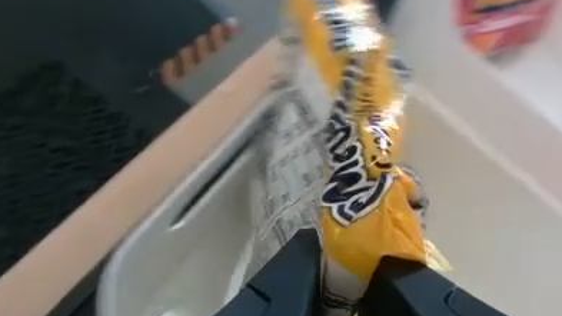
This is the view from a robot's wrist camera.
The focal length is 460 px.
<question>Quick sanity check: the surface at (x=291, y=205) more than 8 centimetres out from the camera? (Y/N)</question>
<answer>Y</answer>
<question>I need to know: is the surface at (x=228, y=266) nearer the camera than the surface at (x=329, y=288) is? (Y/N)</question>
<answer>N</answer>
<question>Which object, the surface at (x=7, y=223) or the surface at (x=279, y=235), has more distance to the camera? Answer in a sentence.</question>
<answer>Of the surface at (x=7, y=223) and the surface at (x=279, y=235), the one farther from the camera is the surface at (x=7, y=223).</answer>
<question>How far is the surface at (x=218, y=140) from me, looking through this camera? Answer in a sentence.</question>
<answer>The distance from the camera to the surface at (x=218, y=140) is 23.2 centimetres.</answer>
<question>Give the depth of the surface at (x=37, y=176) relative to the camera. Answer in a sentence.</question>
<answer>From the lens, the surface at (x=37, y=176) is about 47.7 centimetres away.</answer>
